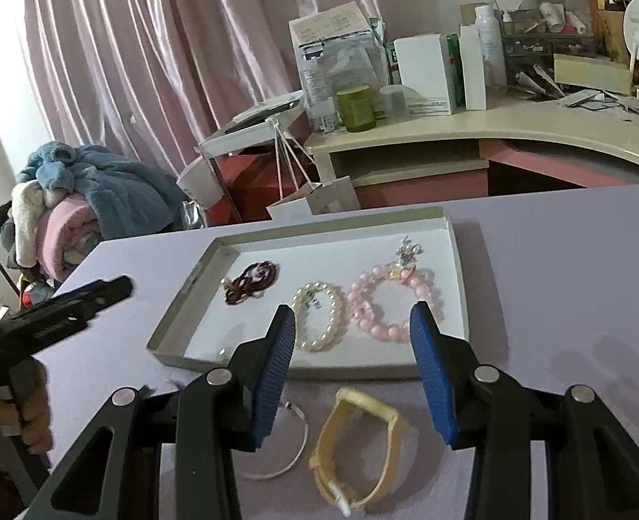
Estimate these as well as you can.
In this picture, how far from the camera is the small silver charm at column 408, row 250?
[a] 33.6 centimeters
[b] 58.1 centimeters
a
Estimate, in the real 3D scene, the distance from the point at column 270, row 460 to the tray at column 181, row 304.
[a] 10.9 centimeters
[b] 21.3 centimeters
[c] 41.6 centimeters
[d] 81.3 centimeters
b
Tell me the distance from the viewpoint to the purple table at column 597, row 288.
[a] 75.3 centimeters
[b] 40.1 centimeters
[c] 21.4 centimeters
c
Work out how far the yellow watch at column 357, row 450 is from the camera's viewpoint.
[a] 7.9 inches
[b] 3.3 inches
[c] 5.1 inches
a
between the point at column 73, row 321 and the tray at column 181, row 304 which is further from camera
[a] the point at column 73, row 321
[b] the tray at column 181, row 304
b
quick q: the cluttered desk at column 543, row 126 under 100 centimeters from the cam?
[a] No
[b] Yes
b
